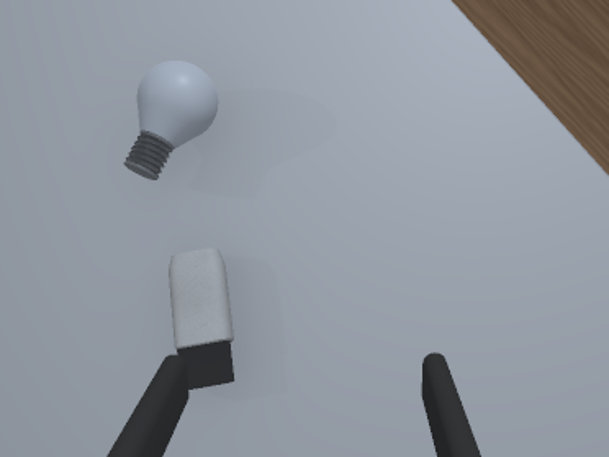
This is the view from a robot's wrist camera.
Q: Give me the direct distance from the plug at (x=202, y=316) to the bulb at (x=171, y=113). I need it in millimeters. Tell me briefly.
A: I'd say 90 millimeters.
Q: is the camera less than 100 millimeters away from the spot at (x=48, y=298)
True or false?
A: false
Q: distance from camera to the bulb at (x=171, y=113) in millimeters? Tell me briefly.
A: I'd estimate 250 millimeters.
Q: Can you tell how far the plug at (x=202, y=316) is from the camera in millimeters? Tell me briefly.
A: It's roughly 239 millimeters from the lens.
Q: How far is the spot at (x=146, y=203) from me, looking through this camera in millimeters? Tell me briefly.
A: Roughly 273 millimeters from the viewpoint.
